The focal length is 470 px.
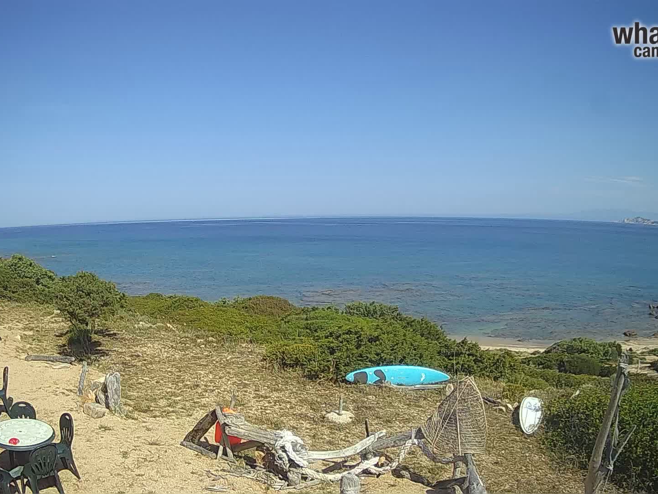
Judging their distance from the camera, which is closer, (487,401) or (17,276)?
(487,401)

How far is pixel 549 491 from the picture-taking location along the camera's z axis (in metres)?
6.48

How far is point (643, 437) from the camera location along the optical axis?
273 inches

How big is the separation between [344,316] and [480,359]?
5.31 m

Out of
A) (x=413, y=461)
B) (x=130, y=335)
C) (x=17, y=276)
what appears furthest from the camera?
(x=17, y=276)

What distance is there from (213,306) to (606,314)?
1111 inches

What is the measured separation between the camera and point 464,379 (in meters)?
6.01

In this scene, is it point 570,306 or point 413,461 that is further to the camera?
point 570,306

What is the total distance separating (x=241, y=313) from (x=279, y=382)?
7.54 m

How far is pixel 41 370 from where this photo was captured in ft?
30.4

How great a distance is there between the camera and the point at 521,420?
8082 mm

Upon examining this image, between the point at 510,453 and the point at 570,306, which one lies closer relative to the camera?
the point at 510,453

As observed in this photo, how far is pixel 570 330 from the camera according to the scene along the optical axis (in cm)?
2791

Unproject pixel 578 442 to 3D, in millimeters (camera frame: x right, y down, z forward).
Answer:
(3933, 3093, 7753)

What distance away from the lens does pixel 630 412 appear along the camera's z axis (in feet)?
23.7

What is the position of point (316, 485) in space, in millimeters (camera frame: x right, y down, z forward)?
(-168, 3111, 6131)

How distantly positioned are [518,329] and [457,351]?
1583 centimetres

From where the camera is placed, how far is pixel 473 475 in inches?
216

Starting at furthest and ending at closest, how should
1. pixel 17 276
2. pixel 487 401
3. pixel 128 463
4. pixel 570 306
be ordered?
pixel 570 306, pixel 17 276, pixel 487 401, pixel 128 463

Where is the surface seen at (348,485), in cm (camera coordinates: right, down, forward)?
(18, 235, 466)

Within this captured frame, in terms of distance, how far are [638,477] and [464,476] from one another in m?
2.81

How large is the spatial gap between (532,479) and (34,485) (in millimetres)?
6318

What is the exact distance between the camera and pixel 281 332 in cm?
1503
